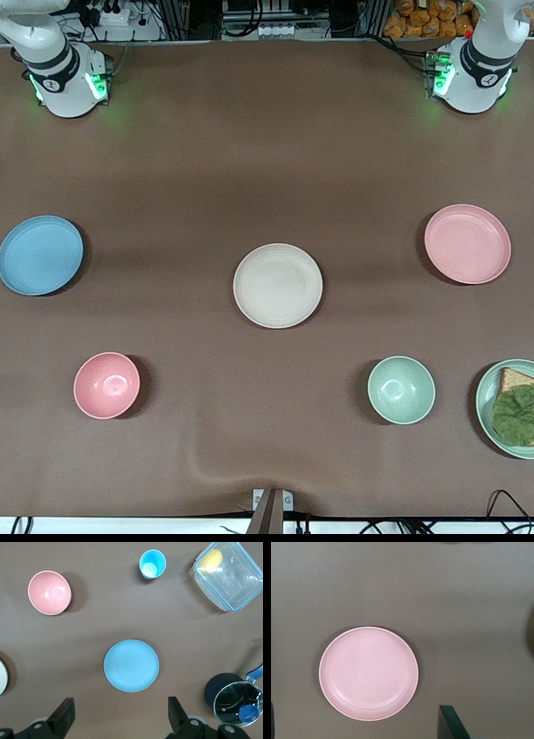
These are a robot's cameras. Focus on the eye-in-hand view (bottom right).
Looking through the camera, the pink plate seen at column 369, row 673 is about 57 cm away.
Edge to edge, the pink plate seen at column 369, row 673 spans 20 cm.
